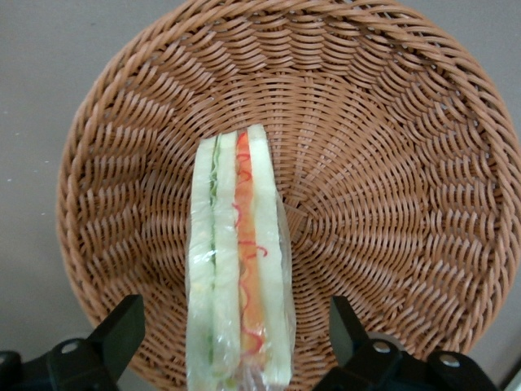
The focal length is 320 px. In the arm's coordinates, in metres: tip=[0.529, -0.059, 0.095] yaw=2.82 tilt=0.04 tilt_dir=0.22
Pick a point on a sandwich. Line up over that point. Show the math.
Sandwich: pixel (238, 269)
Going straight down, the gripper lands at: (239, 300)
Offset right in the image: about 0.001 m
Offset up in the image: about 0.020 m
Image right, in the arm's axes = (cos(yaw), sin(yaw)) = (cos(2.82), sin(2.82)) = (-0.949, 0.316)
Image up, in the arm's axes = (-sin(yaw), cos(yaw)) = (-0.316, -0.949)
Move = offset right * image right + offset up * image up = 0.001 * (-0.949, 0.316) + 0.020 * (-0.316, -0.949) = (-0.007, -0.019) m
New position = tip + move = (0.529, -0.059) + (-0.007, -0.019) = (0.522, -0.078) m
Length of the move = sqrt((-0.007)^2 + (-0.019)^2) = 0.02025 m
Already lined up (within 0.02 m)? 0.02025 >= 0.02, so no
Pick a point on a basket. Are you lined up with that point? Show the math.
Basket: pixel (391, 163)
Going straight down, the gripper lands at: (239, 300)
Offset right in the image: about 0.102 m
Offset up in the image: about 0.064 m
Image right, in the arm's axes = (cos(yaw), sin(yaw)) = (cos(2.82), sin(2.82)) = (-0.949, 0.316)
Image up, in the arm's axes = (-sin(yaw), cos(yaw)) = (-0.316, -0.949)
Move = offset right * image right + offset up * image up = 0.102 * (-0.949, 0.316) + 0.064 * (-0.316, -0.949) = (-0.117, -0.029) m
New position = tip + move = (0.529, -0.059) + (-0.117, -0.029) = (0.412, -0.088) m
Length of the move = sqrt((-0.117)^2 + (-0.029)^2) = 0.121 m
Lined up (within 0.02 m)? 0.121 >= 0.02, so no
